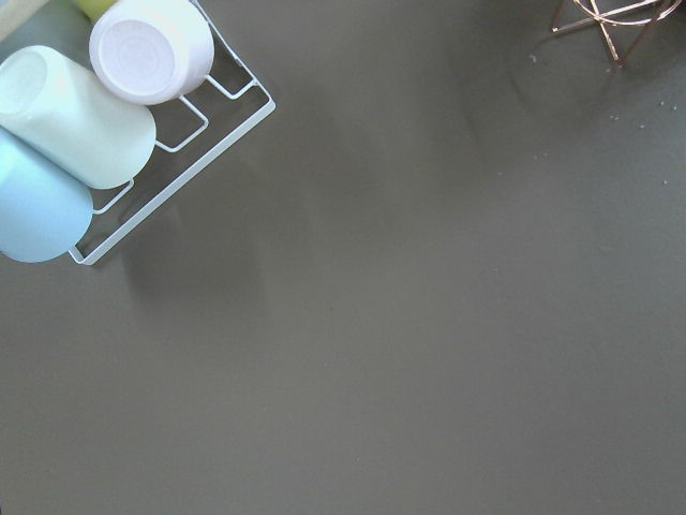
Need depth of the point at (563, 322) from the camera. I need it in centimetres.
about 39.1 cm
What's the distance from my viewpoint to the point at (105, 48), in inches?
about 11.7 in
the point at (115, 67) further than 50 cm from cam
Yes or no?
no
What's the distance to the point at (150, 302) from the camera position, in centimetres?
about 44.4 cm
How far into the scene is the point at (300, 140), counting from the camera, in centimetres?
about 44.3 cm
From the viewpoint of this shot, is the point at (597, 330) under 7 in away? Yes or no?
no
